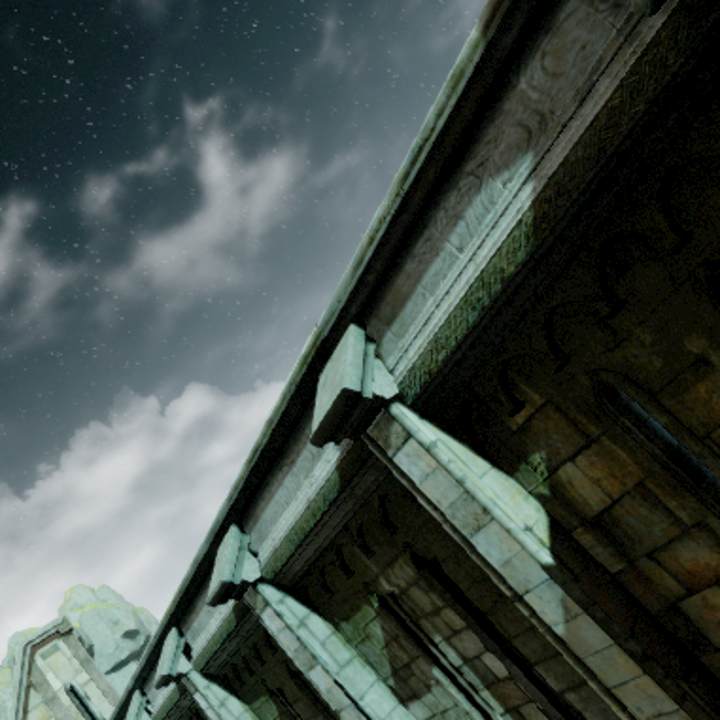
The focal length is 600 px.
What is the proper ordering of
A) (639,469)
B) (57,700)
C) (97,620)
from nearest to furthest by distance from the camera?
(639,469)
(57,700)
(97,620)

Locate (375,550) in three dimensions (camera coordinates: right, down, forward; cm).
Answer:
(16, 206, 625)

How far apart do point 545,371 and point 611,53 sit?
1.99 metres

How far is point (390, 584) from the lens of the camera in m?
6.23

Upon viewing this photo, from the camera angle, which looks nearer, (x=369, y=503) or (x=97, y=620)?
(x=369, y=503)

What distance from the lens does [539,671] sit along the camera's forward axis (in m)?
5.36

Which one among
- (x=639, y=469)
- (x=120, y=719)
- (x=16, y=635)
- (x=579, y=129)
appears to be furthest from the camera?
(x=16, y=635)

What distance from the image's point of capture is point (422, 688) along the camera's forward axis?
650cm

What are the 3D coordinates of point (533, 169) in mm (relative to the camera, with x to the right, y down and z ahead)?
(1077, -1155, 3987)

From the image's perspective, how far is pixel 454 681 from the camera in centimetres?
625

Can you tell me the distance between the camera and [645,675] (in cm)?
426

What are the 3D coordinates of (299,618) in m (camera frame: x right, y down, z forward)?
(-0.75, 3.20, 7.07)

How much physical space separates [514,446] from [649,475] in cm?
101

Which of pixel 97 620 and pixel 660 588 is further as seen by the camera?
pixel 97 620

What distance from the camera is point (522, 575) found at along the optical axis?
467 centimetres

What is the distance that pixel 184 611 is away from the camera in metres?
9.26

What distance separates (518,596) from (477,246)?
9.03 feet

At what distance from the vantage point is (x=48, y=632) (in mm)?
15813

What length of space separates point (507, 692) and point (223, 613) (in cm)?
443

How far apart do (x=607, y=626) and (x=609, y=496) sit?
961 millimetres

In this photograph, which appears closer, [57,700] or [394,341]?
[394,341]

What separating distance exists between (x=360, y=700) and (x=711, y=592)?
420 centimetres

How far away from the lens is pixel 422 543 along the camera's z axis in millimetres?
5750
